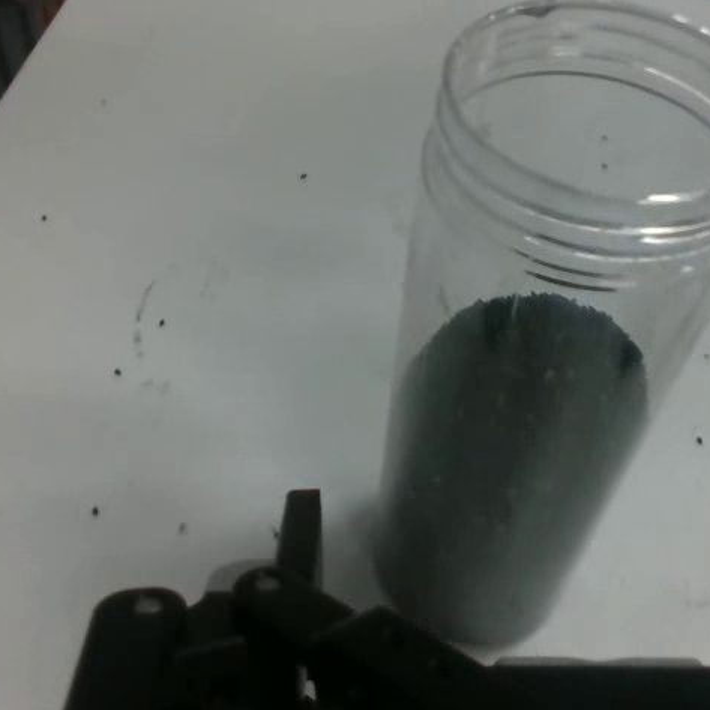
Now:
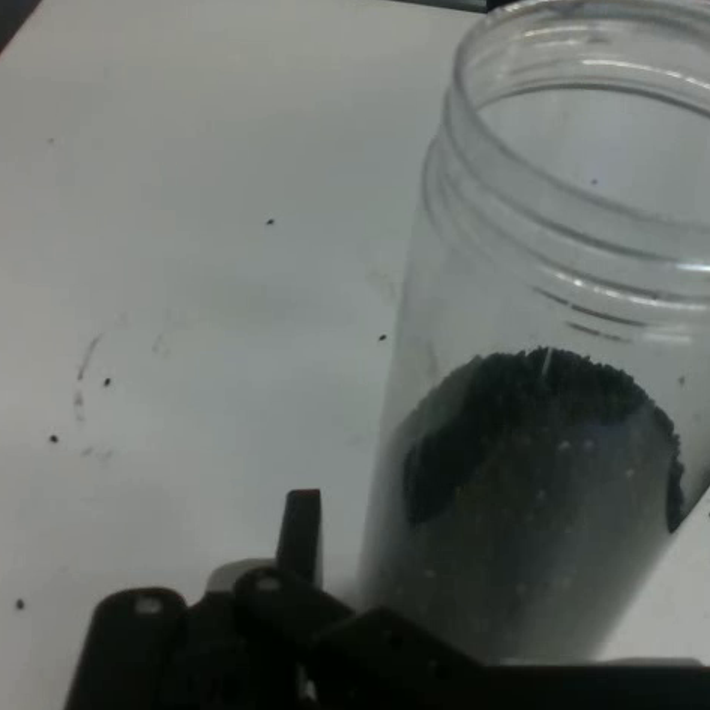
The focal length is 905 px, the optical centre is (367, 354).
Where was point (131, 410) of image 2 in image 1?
[182, 347]
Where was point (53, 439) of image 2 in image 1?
[117, 372]
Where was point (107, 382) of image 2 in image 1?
[161, 323]
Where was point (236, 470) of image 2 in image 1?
[275, 399]
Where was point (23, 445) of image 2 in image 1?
[91, 377]
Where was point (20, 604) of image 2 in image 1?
[94, 510]
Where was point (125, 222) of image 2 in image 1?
[172, 179]
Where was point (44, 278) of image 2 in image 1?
[102, 231]
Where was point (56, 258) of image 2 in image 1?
[112, 213]
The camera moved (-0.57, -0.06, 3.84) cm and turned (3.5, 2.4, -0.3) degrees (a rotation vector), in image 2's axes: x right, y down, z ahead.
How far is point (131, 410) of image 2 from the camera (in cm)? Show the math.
In image 1: (182, 347)
Lens distortion: small
Without the rotation = (182, 347) rotated by (-3.5, -2.4, 0.3) degrees = (142, 401)
Disparity in x = 142 − 131 = 11 px
Pixels from centre = 142 − 367 = -225 px
Depth = (focal length × move right − pixels from centre × move ahead) ÷ disparity = (905 × (-0.57) − (-225) × 3.84) ÷ 11 = (-515.85 − (-864)) ÷ 11 = 348.15 ÷ 11 = 31.6 cm
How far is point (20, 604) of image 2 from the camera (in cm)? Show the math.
In image 1: (94, 510)
Lens distortion: small
Without the rotation = (94, 510) rotated by (-3.5, -2.4, 0.3) degrees = (47, 569)
Disparity in y = 569 − 604 = -35 px
Pixels from centre = 569 − 354 = 215 px
Depth = (focal length × move down − pixels from centre × move ahead) ÷ disparity = (905 × (-0.06) − 215 × 3.84) ÷ (-35) = (-54.3 − 825.6) ÷ (-35) = -879.9 ÷ (-35) = 25.1 cm
